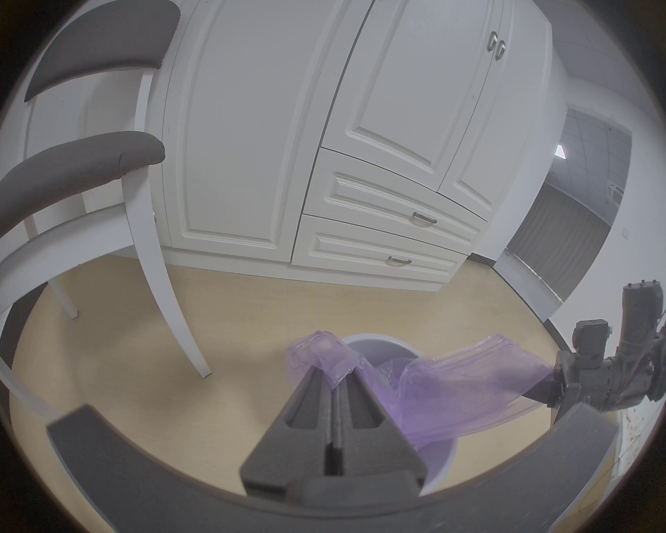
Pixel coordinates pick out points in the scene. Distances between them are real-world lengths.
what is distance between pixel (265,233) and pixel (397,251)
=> 462 mm
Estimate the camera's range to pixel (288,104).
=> 309 mm
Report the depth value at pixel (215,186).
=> 390 mm
